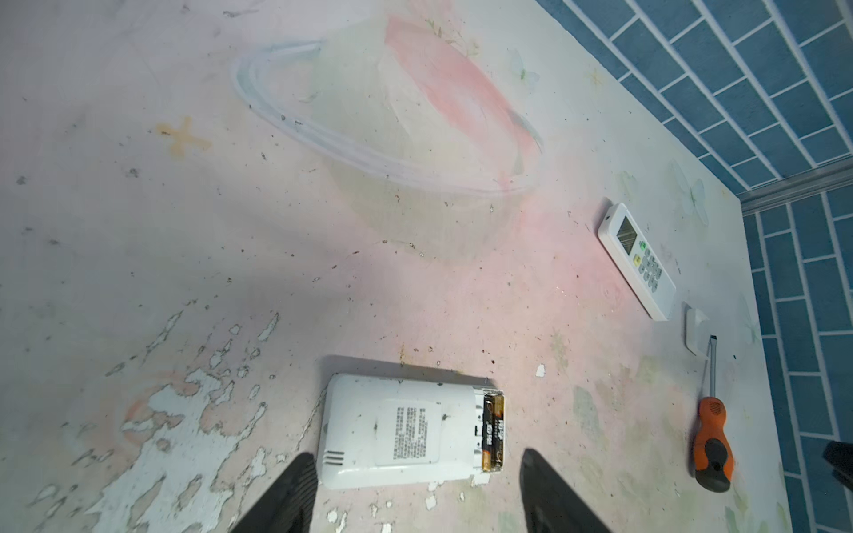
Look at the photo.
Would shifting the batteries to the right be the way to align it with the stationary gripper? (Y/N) N
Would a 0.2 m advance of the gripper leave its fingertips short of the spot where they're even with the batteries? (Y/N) N
